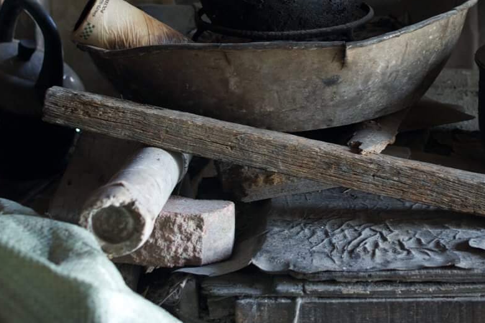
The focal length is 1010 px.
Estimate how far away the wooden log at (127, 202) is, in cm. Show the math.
Edge pixels: (100, 244), (188, 155)
Real size: about 23.3 cm
Size in the image = sqrt((188 - 100)^2 + (244 - 155)^2) = 125 px
Depth = focal length * real size / size in the image = 1010 * 23.3 / 125 = 188.3 cm
